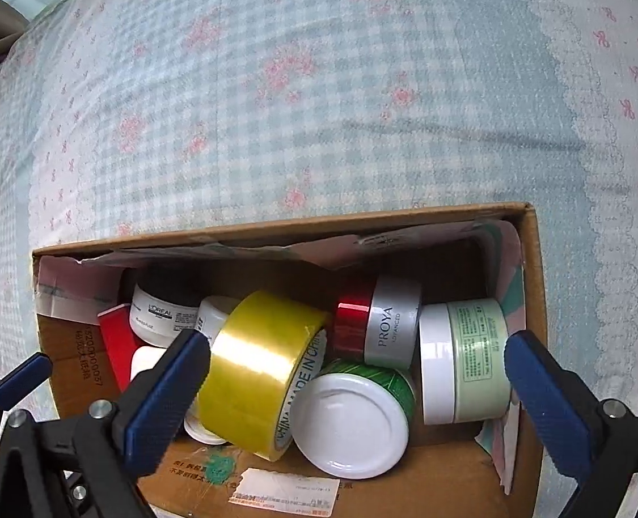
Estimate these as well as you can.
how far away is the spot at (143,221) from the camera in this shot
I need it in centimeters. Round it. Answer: The camera is 28 centimeters from the spot at (143,221).
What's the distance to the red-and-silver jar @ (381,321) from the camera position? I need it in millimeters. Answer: Roughly 169 millimeters from the viewpoint.
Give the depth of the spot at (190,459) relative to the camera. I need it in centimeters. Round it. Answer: Looks like 22 centimeters.
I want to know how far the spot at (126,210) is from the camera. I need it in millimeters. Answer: It's 283 millimeters away.
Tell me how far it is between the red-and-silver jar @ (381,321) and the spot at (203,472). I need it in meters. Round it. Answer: About 0.17 meters, straight-line.
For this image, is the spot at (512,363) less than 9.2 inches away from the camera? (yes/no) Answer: yes
